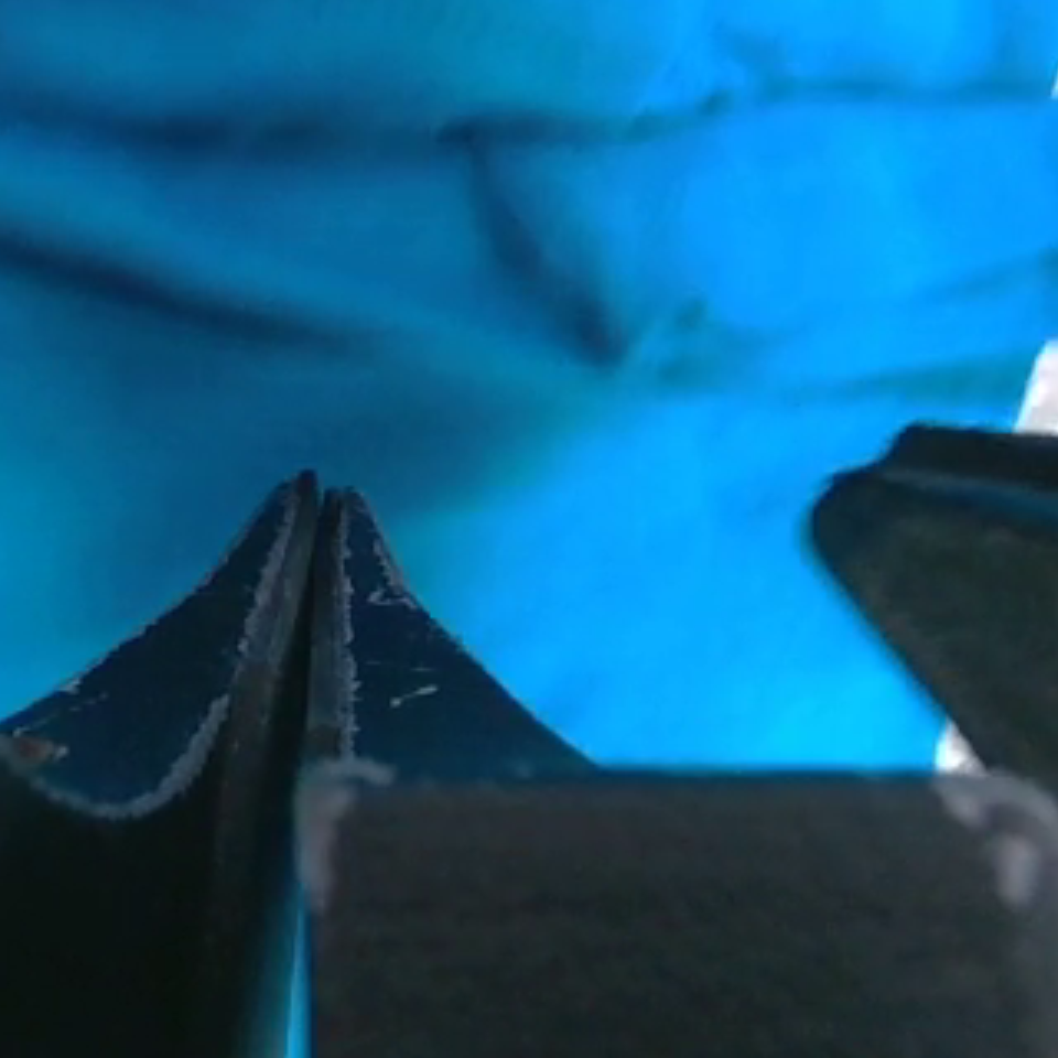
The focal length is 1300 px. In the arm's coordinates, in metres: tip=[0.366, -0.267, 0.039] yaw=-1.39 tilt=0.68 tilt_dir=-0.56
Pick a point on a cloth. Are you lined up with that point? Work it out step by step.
Cloth: pixel (81, 47)
Where the gripper would land if it went straight down: (284, 478)
Offset right in the image ≈ -0.022 m
Offset up in the image ≈ 0.054 m
Image right, in the arm's axes = (cos(yaw), sin(yaw)) = (cos(-1.39), sin(-1.39)) = (0.180, -0.984)
Image up, in the arm's axes = (-sin(yaw), cos(yaw)) = (0.984, 0.180)
Move = offset right · image right + offset up · image up = -0.022 · (0.180, -0.984) + 0.054 · (0.984, 0.180) = (0.049, 0.031) m
Target = tip + move = (0.366, -0.267) + (0.049, 0.031) = (0.415, -0.236) m
Length of the move = √(0.049² + 0.031²) = 0.058 m
Lined up (within 0.02 m)? 0.058 ≥ 0.02, so no
